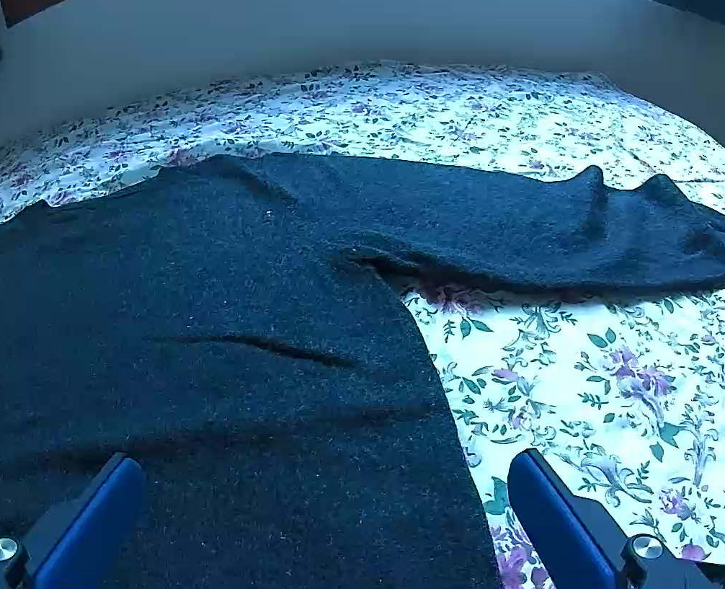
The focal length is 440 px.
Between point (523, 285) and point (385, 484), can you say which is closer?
point (385, 484)

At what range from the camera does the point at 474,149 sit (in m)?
0.430

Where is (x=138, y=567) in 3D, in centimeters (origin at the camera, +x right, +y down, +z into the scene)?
(-9.1, 11.1, 14.1)

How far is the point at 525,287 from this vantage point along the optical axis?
10.38 inches

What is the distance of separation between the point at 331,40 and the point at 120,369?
2.096 ft

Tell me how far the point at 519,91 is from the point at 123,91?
2.063 feet

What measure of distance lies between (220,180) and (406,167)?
171 mm

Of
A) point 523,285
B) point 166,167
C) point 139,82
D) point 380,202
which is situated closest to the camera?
point 523,285

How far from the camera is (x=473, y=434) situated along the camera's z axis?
19.3 centimetres

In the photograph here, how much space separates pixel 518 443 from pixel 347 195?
0.780ft

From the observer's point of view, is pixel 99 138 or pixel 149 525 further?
pixel 99 138

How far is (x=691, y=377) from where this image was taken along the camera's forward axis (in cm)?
20.7

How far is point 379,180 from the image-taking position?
0.378 m

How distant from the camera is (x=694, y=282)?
0.863 ft

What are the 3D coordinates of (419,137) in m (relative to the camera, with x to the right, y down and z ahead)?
(0.062, -0.167, 0.453)

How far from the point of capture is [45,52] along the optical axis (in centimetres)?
54.0

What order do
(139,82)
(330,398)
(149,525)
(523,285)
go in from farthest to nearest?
(139,82) > (523,285) > (330,398) > (149,525)

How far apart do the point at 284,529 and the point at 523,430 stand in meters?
0.117

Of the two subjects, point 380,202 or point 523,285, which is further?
point 380,202

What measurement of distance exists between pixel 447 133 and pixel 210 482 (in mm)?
418

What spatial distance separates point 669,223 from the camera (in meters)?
0.324

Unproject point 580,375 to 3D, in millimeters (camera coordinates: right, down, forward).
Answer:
(117, 40, 216)

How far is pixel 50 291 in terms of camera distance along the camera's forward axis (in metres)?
0.289
